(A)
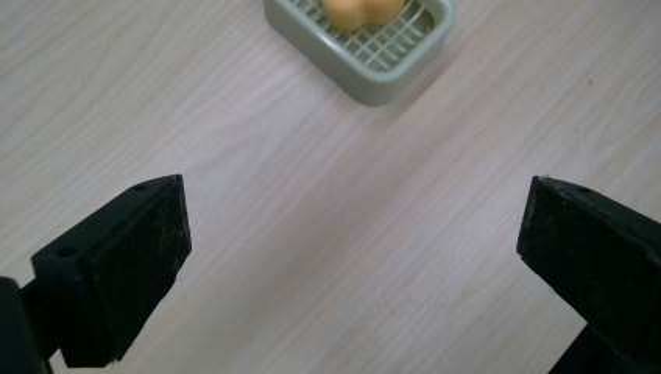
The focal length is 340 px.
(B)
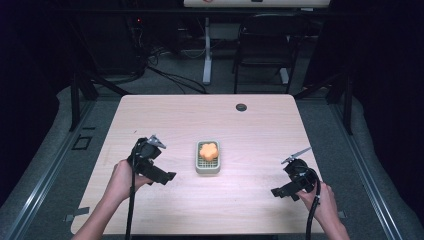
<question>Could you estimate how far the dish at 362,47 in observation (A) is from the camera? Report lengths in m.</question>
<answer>0.234 meters</answer>
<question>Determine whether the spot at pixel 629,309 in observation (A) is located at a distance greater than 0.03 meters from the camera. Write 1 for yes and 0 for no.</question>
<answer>1</answer>
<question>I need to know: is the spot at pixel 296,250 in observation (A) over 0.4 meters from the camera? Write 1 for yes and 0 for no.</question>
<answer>0</answer>
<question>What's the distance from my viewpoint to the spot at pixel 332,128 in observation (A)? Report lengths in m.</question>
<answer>0.238 meters</answer>
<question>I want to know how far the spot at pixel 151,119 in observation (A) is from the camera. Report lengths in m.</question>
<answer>0.237 meters</answer>
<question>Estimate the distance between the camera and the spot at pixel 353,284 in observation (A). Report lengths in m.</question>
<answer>0.217 meters</answer>
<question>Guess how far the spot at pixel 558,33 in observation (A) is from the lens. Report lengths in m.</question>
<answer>0.259 meters</answer>
